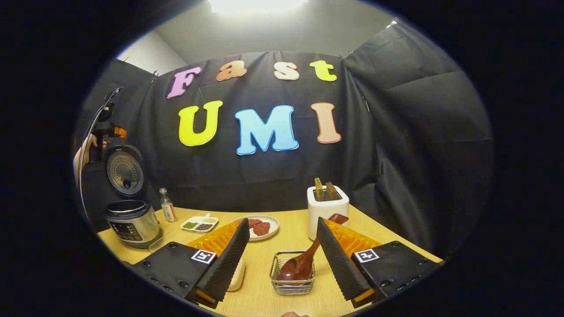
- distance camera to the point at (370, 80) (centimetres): 66.3
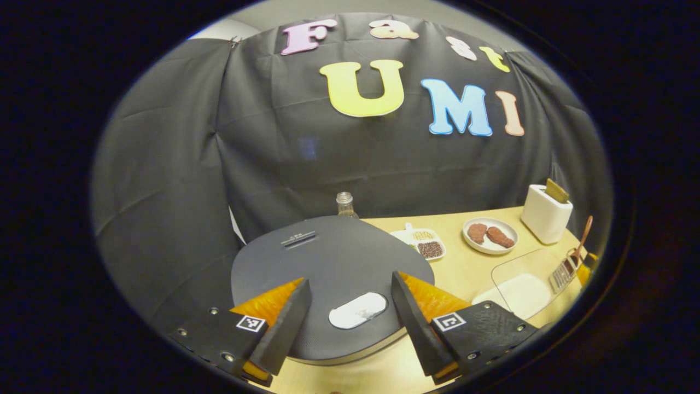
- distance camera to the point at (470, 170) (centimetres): 64.9
